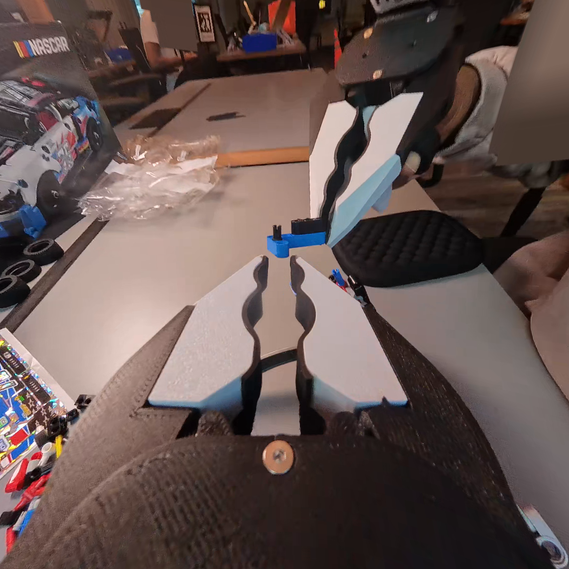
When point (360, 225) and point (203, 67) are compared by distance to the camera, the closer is point (360, 225).
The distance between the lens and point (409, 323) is 0.28 meters.
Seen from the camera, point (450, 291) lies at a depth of 0.30 meters.
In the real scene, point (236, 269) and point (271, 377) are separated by 0.16 meters, point to point.
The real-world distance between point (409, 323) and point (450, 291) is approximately 0.07 meters.
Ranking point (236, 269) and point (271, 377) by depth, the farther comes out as point (236, 269).
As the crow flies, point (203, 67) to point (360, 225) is 2.80 meters.
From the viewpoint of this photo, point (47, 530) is 0.04 meters away.
